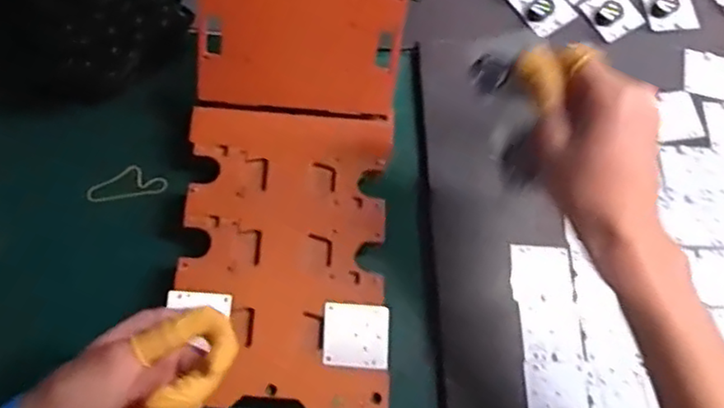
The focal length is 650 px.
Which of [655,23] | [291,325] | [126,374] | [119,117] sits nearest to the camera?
[126,374]

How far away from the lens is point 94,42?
48.7 cm

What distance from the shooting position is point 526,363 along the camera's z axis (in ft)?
1.773

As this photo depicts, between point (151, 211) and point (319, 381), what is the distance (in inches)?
10.13

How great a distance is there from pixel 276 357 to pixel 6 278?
0.265m

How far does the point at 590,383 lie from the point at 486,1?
34.4cm

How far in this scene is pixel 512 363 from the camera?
536 millimetres

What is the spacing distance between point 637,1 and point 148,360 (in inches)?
21.72

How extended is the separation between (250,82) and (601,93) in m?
0.264

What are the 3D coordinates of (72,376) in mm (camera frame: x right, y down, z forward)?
(-166, 98, 372)

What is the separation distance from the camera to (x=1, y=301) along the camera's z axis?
22.28 inches

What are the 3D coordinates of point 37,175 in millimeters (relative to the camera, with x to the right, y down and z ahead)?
(-283, -25, 542)

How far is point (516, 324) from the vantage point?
54.4cm

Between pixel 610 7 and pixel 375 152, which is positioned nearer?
pixel 375 152

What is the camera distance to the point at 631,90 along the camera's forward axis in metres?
0.386

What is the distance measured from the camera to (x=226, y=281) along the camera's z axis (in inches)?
19.75

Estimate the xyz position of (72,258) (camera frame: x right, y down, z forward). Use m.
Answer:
(-0.273, 0.051, 0.598)

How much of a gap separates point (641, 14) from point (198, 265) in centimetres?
48.0

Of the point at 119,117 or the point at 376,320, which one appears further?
the point at 119,117

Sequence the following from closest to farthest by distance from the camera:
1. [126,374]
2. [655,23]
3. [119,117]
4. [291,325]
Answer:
[126,374] < [291,325] < [119,117] < [655,23]

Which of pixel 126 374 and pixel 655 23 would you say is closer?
pixel 126 374

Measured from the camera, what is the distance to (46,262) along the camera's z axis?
0.582 metres

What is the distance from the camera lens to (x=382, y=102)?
538 mm
